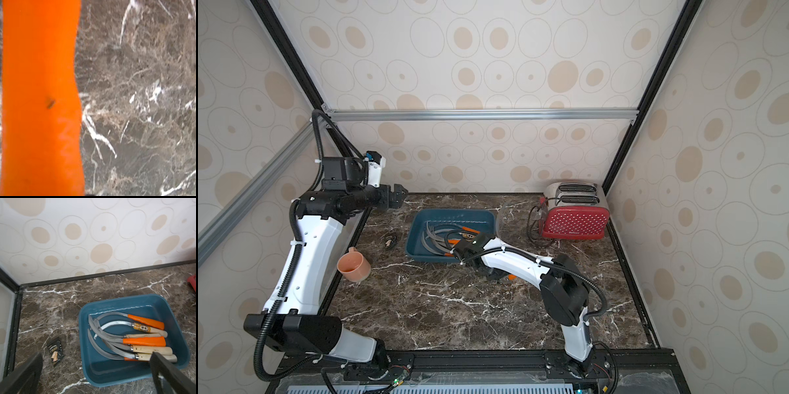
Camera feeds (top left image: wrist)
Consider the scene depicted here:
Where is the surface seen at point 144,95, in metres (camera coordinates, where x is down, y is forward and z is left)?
(-0.005, 0.331, -0.054)

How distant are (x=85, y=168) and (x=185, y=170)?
0.230 metres

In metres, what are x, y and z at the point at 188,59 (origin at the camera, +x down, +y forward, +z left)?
(-0.055, 0.388, -0.124)

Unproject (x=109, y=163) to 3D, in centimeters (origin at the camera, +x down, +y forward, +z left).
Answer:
(7.1, 30.9, -0.9)

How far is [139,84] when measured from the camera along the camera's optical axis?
0.317m

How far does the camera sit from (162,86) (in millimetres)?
353

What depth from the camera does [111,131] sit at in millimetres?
300

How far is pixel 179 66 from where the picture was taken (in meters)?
0.375

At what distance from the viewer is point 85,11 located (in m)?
0.235

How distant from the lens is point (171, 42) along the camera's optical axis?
0.348 metres

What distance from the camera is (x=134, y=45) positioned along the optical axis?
0.297 metres

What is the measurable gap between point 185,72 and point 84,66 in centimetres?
19.6

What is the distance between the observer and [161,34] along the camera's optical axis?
0.330 meters

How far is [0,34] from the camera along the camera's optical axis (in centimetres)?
17.8
